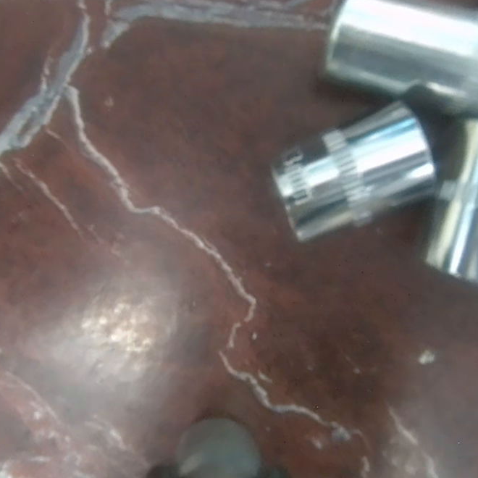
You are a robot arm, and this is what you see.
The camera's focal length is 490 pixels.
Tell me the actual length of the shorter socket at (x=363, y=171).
Around 2.6 cm long.

